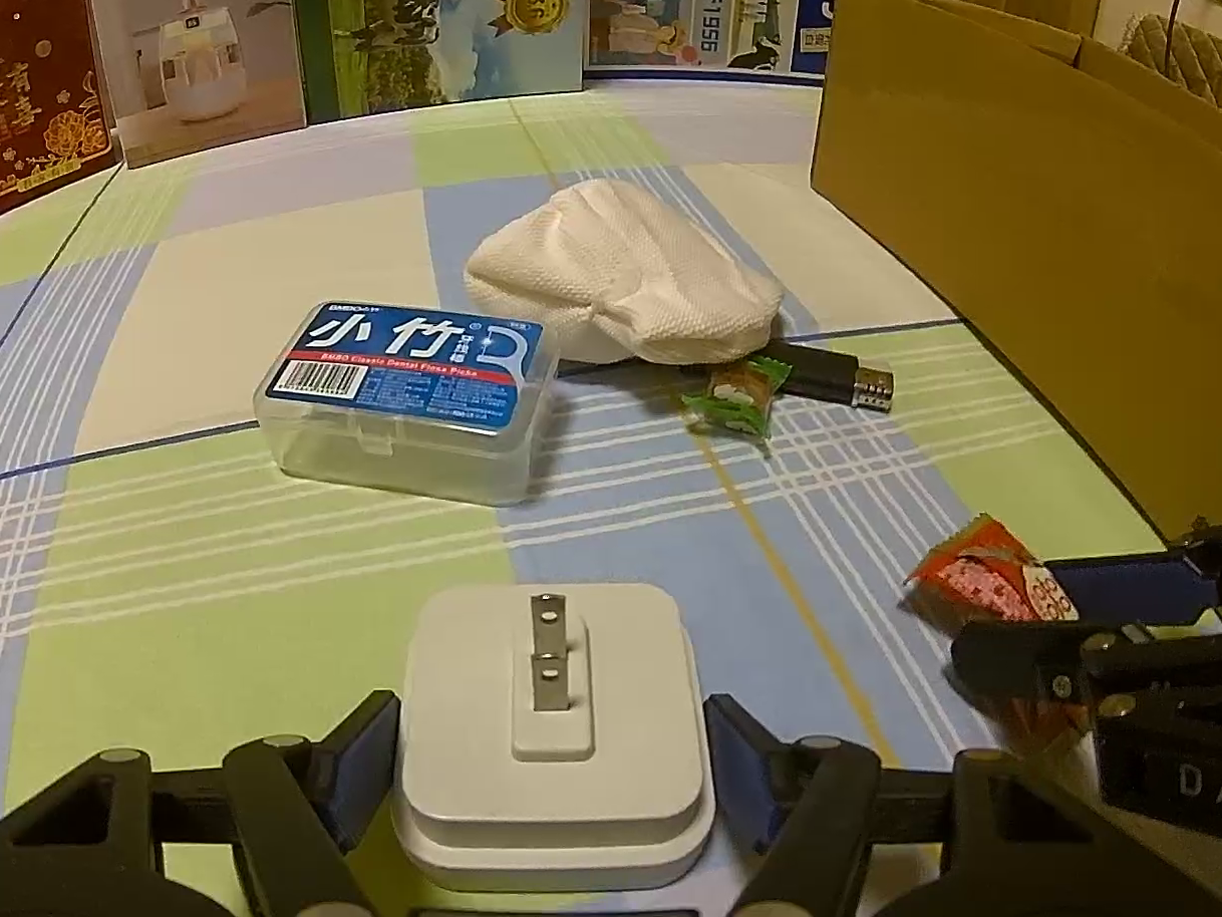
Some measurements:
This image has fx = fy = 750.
[INFO] camera range to the white plug at 554,738 (centimetres): 13
[INFO] the white plug at 554,738 grip opening (centimetres): 6
